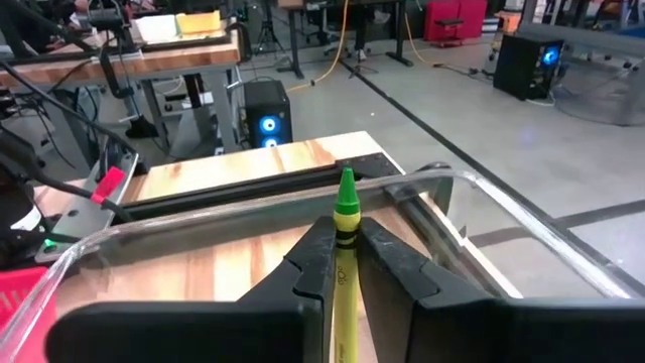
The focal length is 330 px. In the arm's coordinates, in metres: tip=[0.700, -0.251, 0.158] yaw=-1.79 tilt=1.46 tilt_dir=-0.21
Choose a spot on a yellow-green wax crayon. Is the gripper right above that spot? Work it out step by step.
Yellow-green wax crayon: at (344, 227)
Spot straight below the gripper: (352, 234)
Offset right in the image ≈ -0.003 m
Offset up in the image ≈ -0.006 m, ignoring height (the point only appears above the landing spot because of the viewpoint)
Image right, in the arm's axes = (cos(yaw), sin(yaw)) = (cos(-1.79), sin(-1.79)) = (-0.217, -0.976)
Image up, in the arm's axes = (-sin(yaw), cos(yaw)) = (0.976, -0.217)
Move = offset right * image right + offset up * image up = -0.003 * (-0.217, -0.976) + (-0.006) * (0.976, -0.217) = (-0.005, 0.004) m
Goal = tip + move = (0.700, -0.251) + (-0.005, 0.004) = (0.695, -0.247) m
Length of the move = sqrt((-0.005)^2 + 0.004^2) = 0.006 m
Lined up (within 0.02 m)? 0.006 < 0.02, so yes
